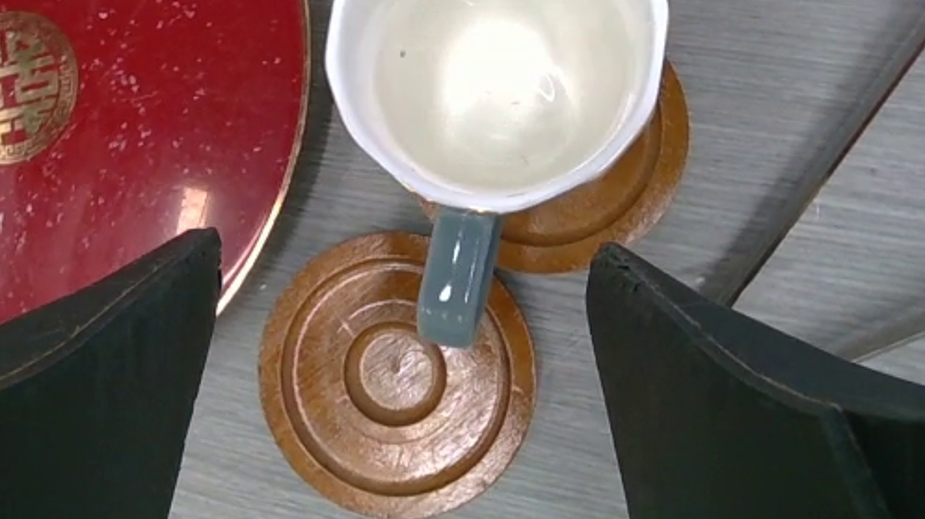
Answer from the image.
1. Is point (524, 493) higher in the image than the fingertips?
no
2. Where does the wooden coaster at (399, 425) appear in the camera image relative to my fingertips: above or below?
below
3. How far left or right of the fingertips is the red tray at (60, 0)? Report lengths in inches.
left: 6.2
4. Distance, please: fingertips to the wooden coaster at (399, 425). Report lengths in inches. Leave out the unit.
6.1
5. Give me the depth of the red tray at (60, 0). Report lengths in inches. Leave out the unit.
12.9
